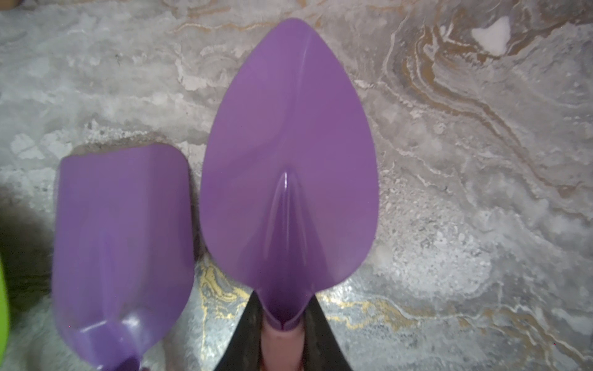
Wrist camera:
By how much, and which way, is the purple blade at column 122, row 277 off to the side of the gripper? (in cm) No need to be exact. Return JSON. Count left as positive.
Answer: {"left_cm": 7}
